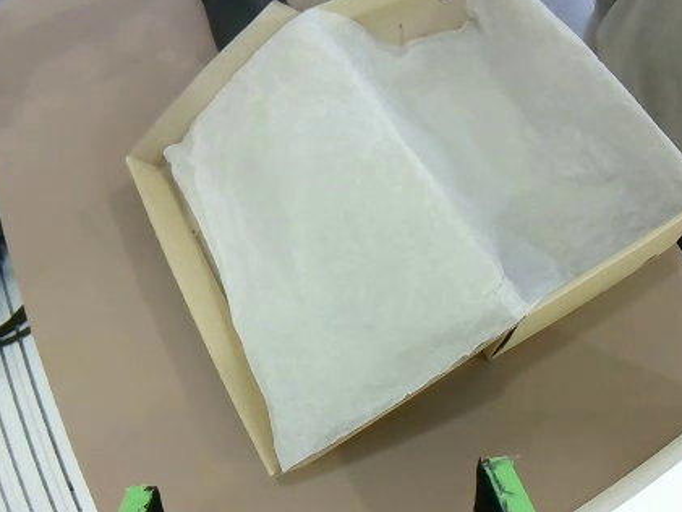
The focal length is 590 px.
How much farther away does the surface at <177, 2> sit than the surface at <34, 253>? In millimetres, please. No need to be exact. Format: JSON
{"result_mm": 134}

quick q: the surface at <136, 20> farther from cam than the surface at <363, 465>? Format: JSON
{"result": true}

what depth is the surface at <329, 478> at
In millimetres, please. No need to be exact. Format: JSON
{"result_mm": 443}

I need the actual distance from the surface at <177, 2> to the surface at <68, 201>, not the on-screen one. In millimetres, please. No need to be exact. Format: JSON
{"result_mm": 314}

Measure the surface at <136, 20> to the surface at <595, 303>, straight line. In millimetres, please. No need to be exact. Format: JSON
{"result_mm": 660}

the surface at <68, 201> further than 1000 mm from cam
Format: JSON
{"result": false}

